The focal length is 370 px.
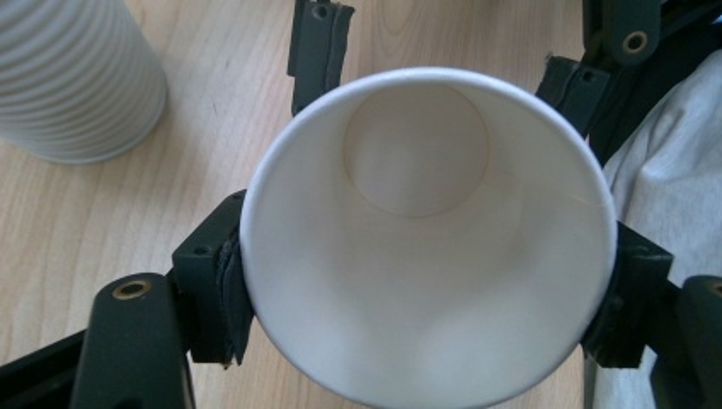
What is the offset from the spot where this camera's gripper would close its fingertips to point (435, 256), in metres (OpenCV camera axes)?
(0.013, 0.009, 0.001)

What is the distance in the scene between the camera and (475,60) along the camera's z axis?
0.706 feet

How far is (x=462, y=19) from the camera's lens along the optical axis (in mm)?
221

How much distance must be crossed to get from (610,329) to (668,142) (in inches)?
7.44

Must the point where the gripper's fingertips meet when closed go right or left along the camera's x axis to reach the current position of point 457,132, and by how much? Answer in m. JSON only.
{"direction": "right", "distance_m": 0.020}

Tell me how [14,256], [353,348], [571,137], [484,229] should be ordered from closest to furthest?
[571,137]
[353,348]
[484,229]
[14,256]

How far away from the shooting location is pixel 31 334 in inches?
5.78

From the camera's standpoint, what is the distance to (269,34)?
19.7cm

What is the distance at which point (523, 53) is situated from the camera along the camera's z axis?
8.76 inches

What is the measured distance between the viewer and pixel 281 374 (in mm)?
158

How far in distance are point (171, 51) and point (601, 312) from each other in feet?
0.679

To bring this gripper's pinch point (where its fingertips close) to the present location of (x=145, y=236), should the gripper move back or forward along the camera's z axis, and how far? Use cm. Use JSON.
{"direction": "forward", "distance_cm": 4.9}

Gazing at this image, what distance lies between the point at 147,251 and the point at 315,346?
11.5cm

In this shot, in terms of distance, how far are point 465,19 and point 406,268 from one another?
7.00 inches

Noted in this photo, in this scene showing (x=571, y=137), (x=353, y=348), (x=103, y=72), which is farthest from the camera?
(x=103, y=72)

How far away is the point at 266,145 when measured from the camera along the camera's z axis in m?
0.182

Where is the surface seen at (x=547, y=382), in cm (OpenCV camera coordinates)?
(9.0, 8.6, 17.8)

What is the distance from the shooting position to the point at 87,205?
0.162 meters

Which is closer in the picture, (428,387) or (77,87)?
(428,387)

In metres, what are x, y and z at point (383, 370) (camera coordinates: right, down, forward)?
(0.005, 0.038, 0.085)

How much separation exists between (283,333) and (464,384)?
0.041 metres

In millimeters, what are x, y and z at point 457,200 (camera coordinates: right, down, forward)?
(34, -2, 129)

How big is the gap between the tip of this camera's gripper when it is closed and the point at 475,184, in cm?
3.3

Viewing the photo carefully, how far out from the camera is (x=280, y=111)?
0.614 feet

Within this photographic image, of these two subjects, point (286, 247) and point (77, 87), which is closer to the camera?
point (286, 247)

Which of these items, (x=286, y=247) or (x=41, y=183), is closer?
(x=286, y=247)

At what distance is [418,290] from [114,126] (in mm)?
141
